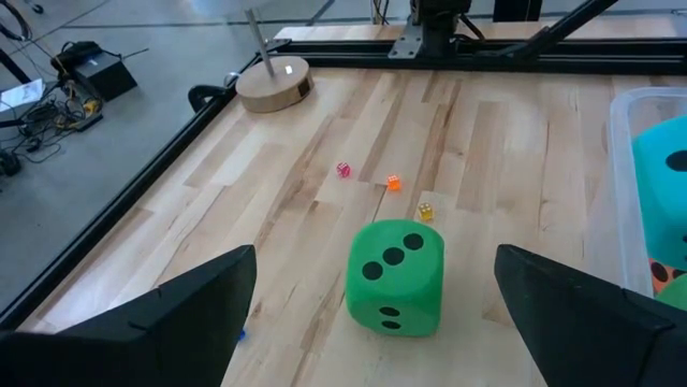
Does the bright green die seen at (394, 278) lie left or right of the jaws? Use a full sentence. Relative to the end effector, the bright green die seen at (394, 278) falls on the right.
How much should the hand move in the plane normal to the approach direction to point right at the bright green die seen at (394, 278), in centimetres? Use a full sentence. The in-plane displacement from the gripper axis to the bright green die seen at (394, 278) amounts to 2.7 cm to the right and 9.9 cm down.
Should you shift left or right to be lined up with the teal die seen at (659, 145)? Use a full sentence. Horizontally, the teal die seen at (659, 145) is offset from the gripper to the right.
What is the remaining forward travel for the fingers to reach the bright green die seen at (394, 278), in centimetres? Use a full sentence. In the gripper's forward direction, the gap from the tips to the bright green die seen at (394, 278) measures 13.8 cm.
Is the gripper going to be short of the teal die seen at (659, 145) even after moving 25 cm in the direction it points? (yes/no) no
